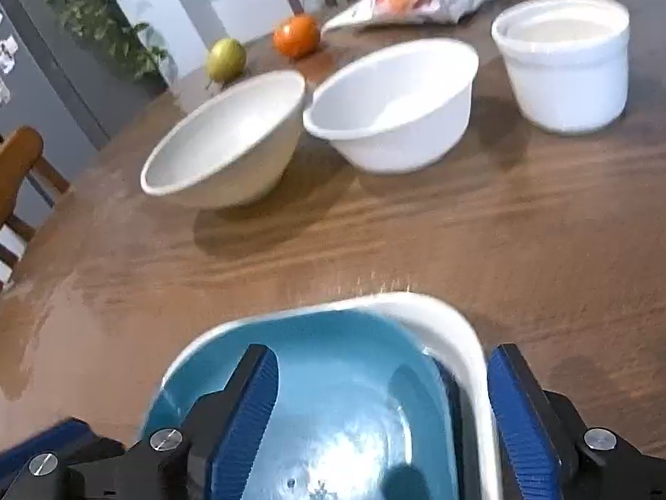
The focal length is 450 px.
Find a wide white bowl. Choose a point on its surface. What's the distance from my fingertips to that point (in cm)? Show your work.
Where the fingertips would meet: pixel (387, 360), depth: about 12.9 cm
Wide white bowl: pixel (389, 100), depth: about 30.9 cm
Ahead = object depth - fingertip depth = 30.9 - 12.9 = 18.0 cm
Right of the fingertips: about 0.3 cm
Down from the fingertips: about -13.4 cm
Total distance = sqrt(ahead^2 + right^2 + down^2) = sqrt(18.0^2 + 0.3^2 + (-13.4)^2) = 22.4 cm
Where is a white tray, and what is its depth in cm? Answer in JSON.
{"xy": [433, 322], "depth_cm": 15.7}
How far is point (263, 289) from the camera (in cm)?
24.4
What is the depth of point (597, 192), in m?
0.206
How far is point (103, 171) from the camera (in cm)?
54.5
